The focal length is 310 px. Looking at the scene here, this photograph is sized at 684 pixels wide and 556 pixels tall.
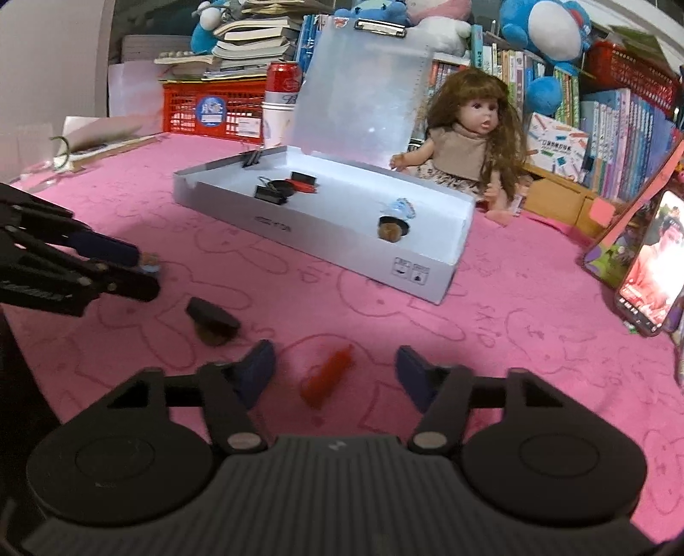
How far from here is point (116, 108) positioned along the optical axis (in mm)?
576

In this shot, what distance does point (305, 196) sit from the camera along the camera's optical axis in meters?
0.38

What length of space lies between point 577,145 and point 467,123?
0.23 m

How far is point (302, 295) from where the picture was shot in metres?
0.22

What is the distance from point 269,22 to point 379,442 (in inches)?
28.56

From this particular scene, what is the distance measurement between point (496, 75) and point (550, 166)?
0.21 m

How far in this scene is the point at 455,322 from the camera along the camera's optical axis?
8.74 inches

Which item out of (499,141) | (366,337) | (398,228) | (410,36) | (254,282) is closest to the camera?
(366,337)

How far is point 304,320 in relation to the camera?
0.20m

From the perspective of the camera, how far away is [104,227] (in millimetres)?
263

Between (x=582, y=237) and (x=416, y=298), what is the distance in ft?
1.44

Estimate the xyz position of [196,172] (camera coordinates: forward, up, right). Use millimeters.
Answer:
(338, 118, -168)

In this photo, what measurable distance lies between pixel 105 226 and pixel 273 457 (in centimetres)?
32.4

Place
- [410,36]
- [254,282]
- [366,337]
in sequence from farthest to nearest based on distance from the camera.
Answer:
[410,36] > [254,282] > [366,337]

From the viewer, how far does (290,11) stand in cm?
50.0

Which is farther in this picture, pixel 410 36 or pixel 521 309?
pixel 410 36

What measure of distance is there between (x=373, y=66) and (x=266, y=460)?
2.034 feet

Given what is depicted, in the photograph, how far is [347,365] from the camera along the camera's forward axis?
6.95 inches

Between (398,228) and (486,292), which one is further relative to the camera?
(398,228)

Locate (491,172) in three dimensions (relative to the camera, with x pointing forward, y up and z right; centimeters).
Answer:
(43.5, 15.4, 23.7)

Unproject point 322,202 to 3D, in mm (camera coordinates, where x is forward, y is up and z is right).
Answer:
(371, 83, -18)

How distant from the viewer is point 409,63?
48.4cm

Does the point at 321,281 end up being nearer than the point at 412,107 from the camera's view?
Yes
